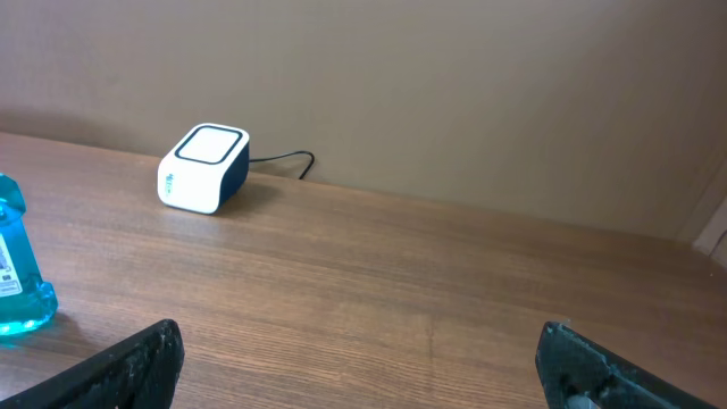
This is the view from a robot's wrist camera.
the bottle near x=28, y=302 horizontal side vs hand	Left.
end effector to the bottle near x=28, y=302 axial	15.1 centimetres.
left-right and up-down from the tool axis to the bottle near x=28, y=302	Left by 25.7 centimetres; down by 11.6 centimetres.
